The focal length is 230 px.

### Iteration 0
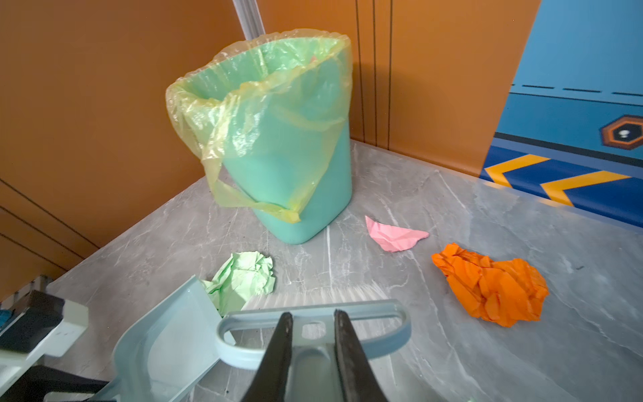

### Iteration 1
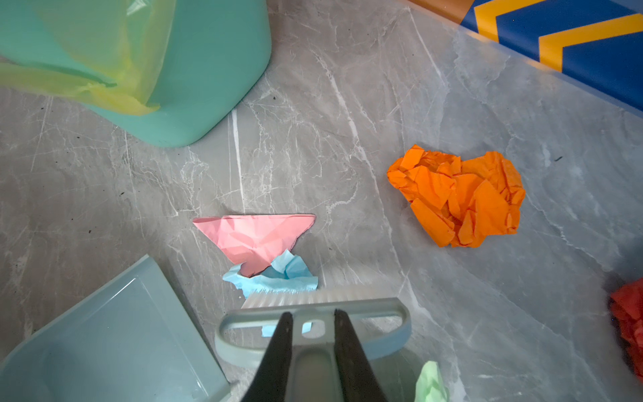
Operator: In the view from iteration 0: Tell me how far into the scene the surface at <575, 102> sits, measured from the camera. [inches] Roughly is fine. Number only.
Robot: 12

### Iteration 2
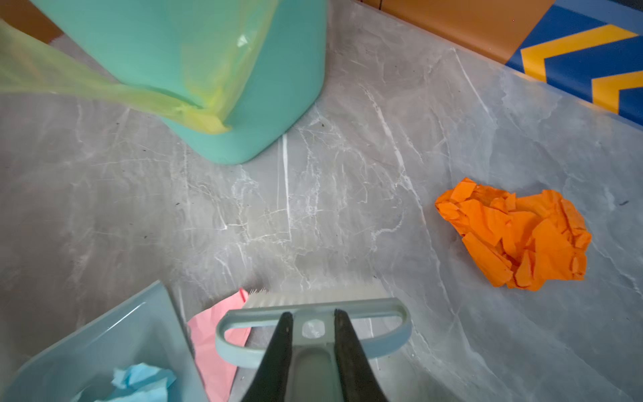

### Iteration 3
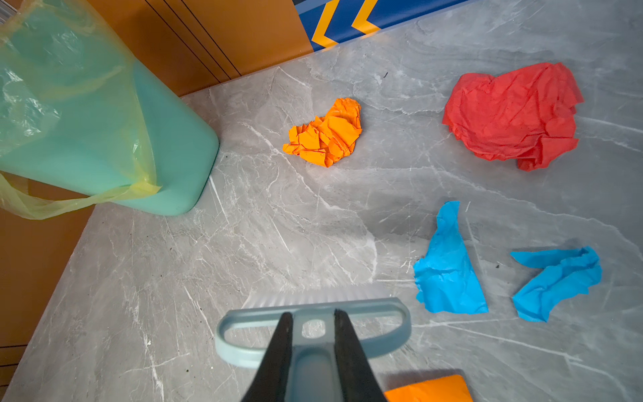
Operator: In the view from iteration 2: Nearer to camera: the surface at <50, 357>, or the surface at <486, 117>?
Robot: surface at <50, 357>
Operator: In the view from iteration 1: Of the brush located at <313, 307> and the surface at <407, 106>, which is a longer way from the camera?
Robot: surface at <407, 106>
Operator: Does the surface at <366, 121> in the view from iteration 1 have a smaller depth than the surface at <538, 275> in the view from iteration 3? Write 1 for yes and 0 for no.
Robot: 0
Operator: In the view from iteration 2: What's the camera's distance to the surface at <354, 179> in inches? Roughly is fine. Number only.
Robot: 10
